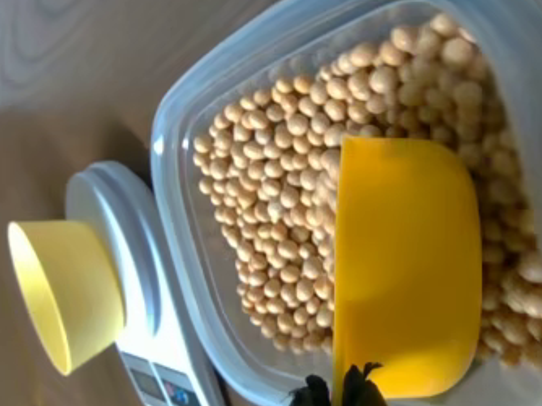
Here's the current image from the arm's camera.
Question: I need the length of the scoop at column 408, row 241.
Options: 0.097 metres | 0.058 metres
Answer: 0.058 metres

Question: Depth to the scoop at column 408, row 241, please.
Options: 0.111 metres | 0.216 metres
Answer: 0.111 metres

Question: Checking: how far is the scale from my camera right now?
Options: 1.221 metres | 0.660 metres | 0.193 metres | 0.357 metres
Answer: 0.357 metres

